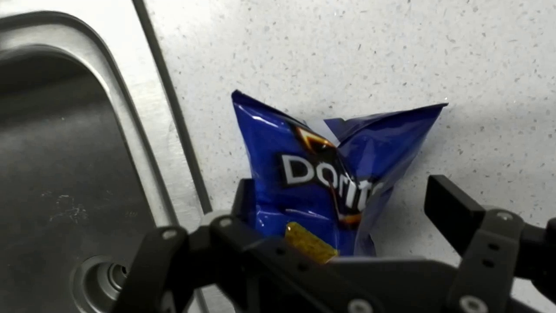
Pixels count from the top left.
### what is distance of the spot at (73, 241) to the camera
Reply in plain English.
The camera is 41.8 centimeters from the spot at (73, 241).

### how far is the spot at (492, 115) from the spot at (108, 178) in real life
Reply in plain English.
About 39.9 centimeters, straight-line.

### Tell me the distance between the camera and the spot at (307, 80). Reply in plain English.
About 21.7 centimeters from the camera.

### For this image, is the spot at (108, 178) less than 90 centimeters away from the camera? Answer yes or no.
yes

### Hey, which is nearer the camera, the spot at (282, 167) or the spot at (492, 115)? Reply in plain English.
Pretty sure it's the spot at (282, 167).

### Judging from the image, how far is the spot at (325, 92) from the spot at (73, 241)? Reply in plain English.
Roughly 39.7 centimeters.

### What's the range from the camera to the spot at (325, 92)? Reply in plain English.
Close to 21.8 centimeters.

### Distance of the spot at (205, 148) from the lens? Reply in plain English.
That's 23.5 centimeters.

